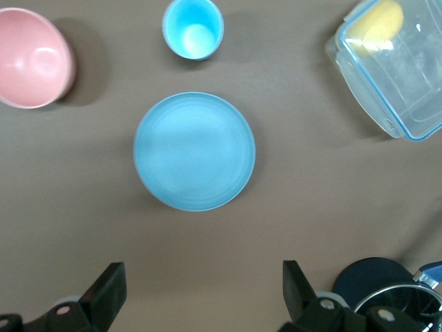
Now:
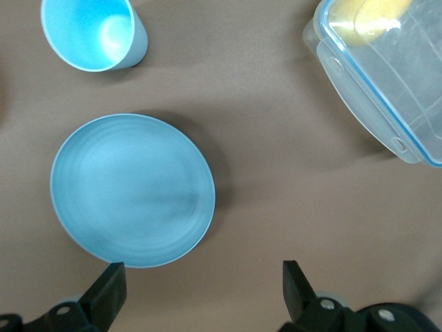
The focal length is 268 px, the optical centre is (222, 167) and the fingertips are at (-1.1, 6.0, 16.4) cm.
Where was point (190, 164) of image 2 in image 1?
[239, 135]
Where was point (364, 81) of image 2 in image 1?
[366, 79]
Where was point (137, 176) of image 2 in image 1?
[198, 140]
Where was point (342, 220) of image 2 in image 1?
[345, 187]
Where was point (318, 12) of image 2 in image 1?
[339, 31]
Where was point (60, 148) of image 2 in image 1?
[146, 114]
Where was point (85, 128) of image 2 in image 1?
[166, 101]
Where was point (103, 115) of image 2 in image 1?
[180, 92]
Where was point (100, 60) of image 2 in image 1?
[185, 52]
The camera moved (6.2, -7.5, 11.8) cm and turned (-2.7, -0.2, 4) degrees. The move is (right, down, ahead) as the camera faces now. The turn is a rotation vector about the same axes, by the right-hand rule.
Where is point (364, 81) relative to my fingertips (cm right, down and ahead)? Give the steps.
Same point in image 1: (366, 79)
Lens distortion: small
Without the rotation = (366, 79) rotated by (2.7, 0.2, -4) degrees = (363, 54)
Disparity in y = 54 - 81 = -27 px
Pixels from centre = 54 - 167 = -113 px
Depth = (focal length * move down - pixels from centre * move ahead) / disparity = (268 * (-7.5) - (-113) * 11.8) / (-27) = (-2010 - (-1333.4)) / (-27) = -676.6 / (-27) = 25.1 cm
Right of the camera = (x - centre x) * depth / focal length = (364 - 222) * 25.1 / 268 = 13.3 cm
Down from the camera = (y - centre y) * depth / focal length = (81 - 167) * 25.1 / 268 = -8.1 cm
From the fingertips = (right, down, depth) - fingertips = (13.3, -8.1, 25.1) - (-1.1, 6.0, 16.4) = (14.4, -14.1, 8.7) cm
Between the fingers? no
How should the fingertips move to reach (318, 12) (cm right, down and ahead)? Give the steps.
Same point in image 1: (339, 31)
Lens distortion: small
Without the rotation = (339, 31) rotated by (2.7, 0.2, -4) degrees = (333, 6)
Disparity in x = 333 - 318 = 15 px
Pixels from centre = 333 - 222 = 111 px
Depth = (focal length * move right - pixels from centre * move ahead) / disparity = (268 * 6.2 - 111 * 11.8) / 15 = (1661.6 - 1309.8) / 15 = 351.8 / 15 = 23.5 cm
Right of the camera: about 8.6 cm
Down from the camera: about -13.7 cm
From the fingertips = (right, down, depth) - fingertips = (8.6, -13.7, 23.5) - (-1.1, 6.0, 16.4) = (9.7, -19.7, 7.1) cm
Between the fingers? no
